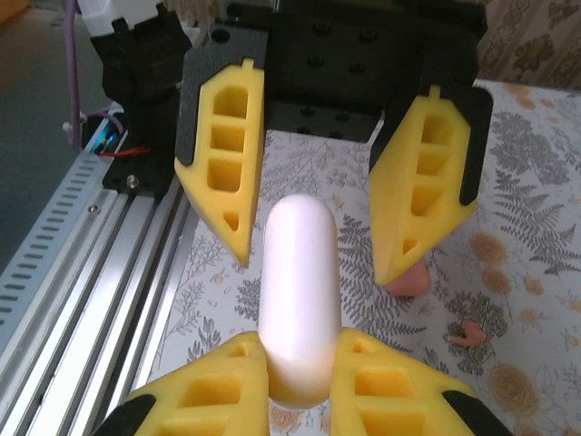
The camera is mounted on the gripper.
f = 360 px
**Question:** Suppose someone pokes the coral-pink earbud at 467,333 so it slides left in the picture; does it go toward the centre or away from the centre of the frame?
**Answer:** toward the centre

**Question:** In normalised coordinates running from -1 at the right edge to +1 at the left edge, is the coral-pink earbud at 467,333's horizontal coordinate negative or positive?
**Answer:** negative

